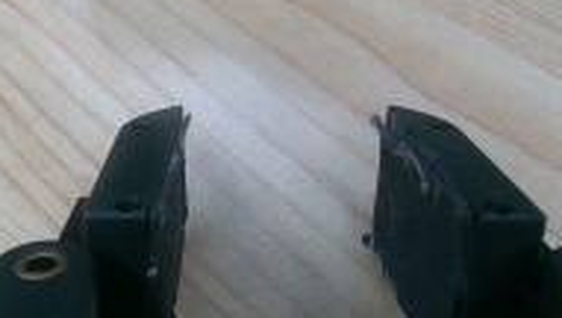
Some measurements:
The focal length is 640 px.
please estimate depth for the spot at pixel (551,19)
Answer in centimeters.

13.6

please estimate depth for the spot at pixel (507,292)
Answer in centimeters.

7.1

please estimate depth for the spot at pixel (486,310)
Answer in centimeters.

7.1

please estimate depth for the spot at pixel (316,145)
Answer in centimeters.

12.1

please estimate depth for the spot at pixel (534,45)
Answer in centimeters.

13.3

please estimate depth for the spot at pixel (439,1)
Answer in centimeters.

13.8

